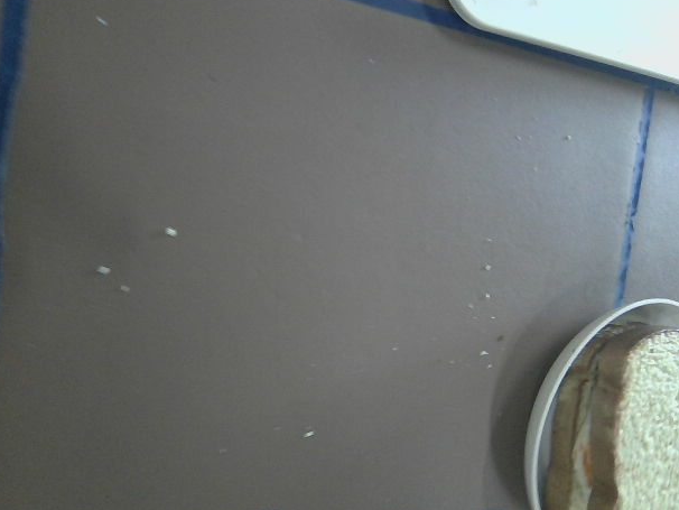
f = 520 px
I wonder if point [606, 466] is further away from the camera than point [595, 298]. True or false? -> False
Point [344, 243]: less than 10 cm from camera? True or false? -> False
Is it more than 10 cm from the camera to point [271, 331]? True or false? -> True
Looking at this photo, what's the depth of point [573, 148]? Report lengths in centimetres. Digits only. -> 35.8
Let me know the depth of point [111, 183]. Report lengths in centimetres. Digits only. -> 24.4
